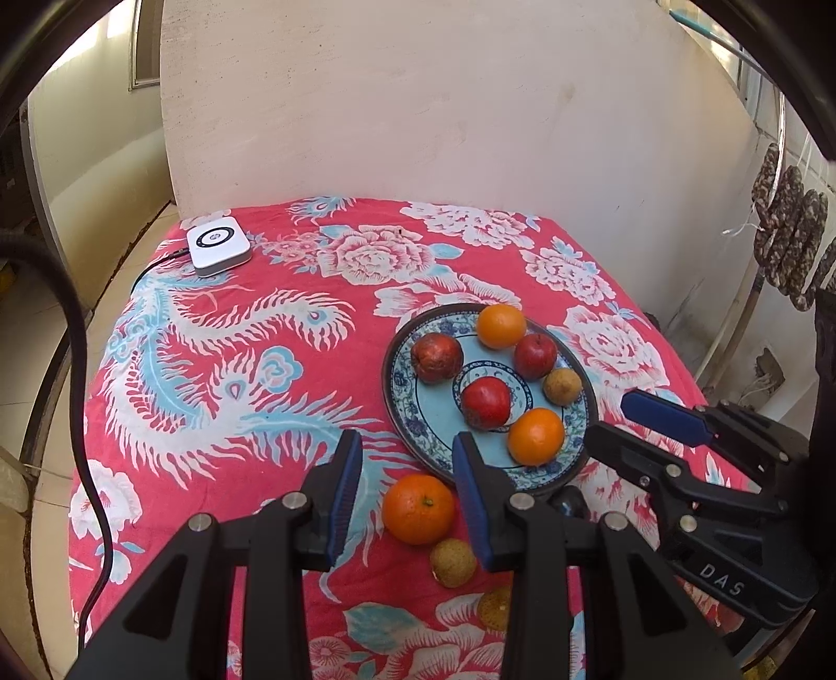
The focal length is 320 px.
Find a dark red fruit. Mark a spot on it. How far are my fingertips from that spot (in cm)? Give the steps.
Where the fingertips would meet: at (403, 441), depth ≈ 13.1 cm
Dark red fruit: at (437, 358), depth ≈ 18.3 cm
Forward = object depth − fingertip depth = 18.3 − 13.1 = 5.2 cm
Right of the fingertips ≈ 1.9 cm
Down from the fingertips ≈ -3.5 cm
Distance = √(forward² + right² + down²) = √(5.2² + 1.9² + (-3.5)²) = 6.5 cm
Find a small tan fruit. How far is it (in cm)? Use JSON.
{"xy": [562, 386], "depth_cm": 18.8}
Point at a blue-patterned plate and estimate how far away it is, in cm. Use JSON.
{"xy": [403, 413], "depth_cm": 18.0}
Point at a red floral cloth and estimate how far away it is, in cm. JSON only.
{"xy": [235, 366], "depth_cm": 19.6}
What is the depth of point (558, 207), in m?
0.442
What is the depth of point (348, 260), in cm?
29.0
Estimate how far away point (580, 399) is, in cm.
20.2
